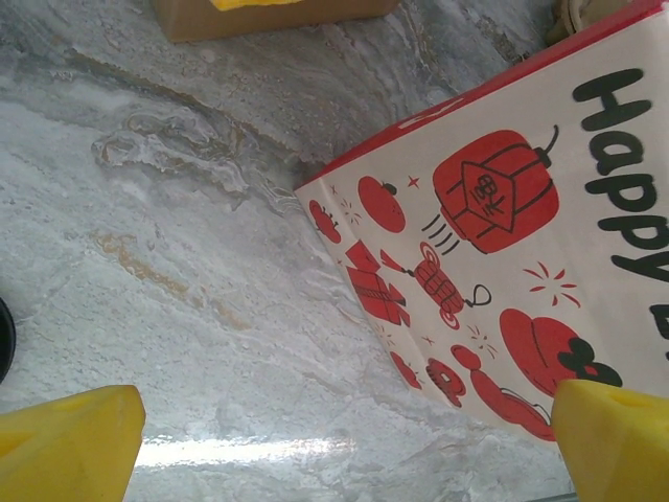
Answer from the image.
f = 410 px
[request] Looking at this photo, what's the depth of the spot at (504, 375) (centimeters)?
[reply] Approximately 23.0 centimeters.
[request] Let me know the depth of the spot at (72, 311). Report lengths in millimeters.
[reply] Approximately 259 millimeters.
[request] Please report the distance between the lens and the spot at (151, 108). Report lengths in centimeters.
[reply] Approximately 28.5 centimeters.
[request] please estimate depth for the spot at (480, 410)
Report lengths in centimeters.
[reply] Approximately 28.3 centimeters.
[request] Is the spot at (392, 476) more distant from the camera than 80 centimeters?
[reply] No.
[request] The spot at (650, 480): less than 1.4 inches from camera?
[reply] No.
